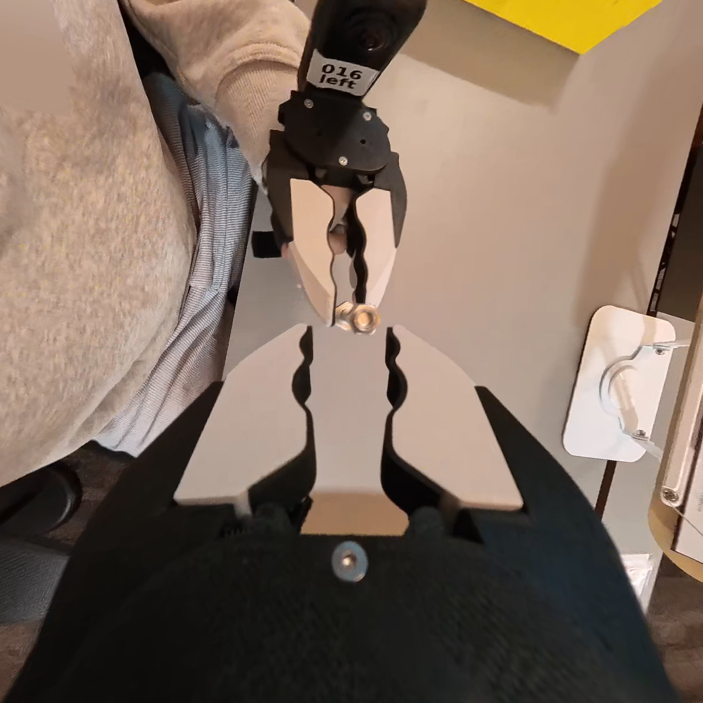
how far away is point (603, 296) from point (282, 225)
[cm] -> approximately 48.4cm
From the camera, how far is point (282, 225)? [cm] -> approximately 18.6cm
Say the depth of point (35, 206). [cm] -> approximately 18.3cm
